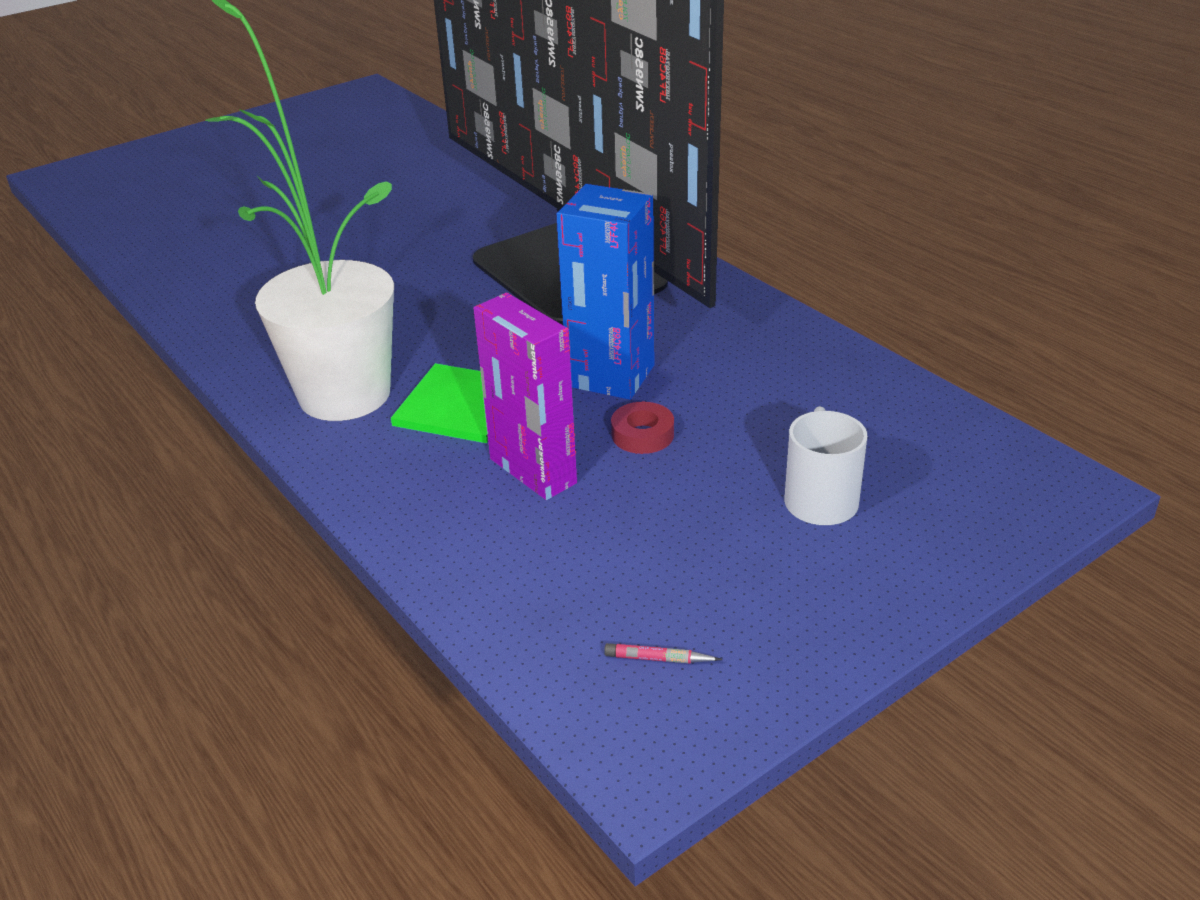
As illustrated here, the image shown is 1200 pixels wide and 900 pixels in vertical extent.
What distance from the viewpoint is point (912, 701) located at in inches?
74.27

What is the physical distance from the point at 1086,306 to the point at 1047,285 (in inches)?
4.64

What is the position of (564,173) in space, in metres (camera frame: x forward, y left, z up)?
(1.419, 0.042, 0.323)

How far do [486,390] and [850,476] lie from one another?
1.143 feet

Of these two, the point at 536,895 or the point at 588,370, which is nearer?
the point at 588,370

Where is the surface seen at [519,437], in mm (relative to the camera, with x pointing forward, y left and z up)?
(1143, 76, 12)

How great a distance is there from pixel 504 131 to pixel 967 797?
3.700ft

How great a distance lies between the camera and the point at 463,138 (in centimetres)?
161.2

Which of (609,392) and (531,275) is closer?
(609,392)

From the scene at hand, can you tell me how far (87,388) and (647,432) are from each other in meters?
1.88

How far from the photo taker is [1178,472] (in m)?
2.31

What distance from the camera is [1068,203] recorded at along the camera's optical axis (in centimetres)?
322.9

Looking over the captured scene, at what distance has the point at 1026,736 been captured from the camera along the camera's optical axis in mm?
1825

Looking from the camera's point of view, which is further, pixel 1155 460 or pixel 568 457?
pixel 1155 460

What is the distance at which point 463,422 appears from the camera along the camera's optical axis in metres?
1.25

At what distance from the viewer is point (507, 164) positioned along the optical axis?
1533mm

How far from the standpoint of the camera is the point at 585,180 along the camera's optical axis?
1.38 meters
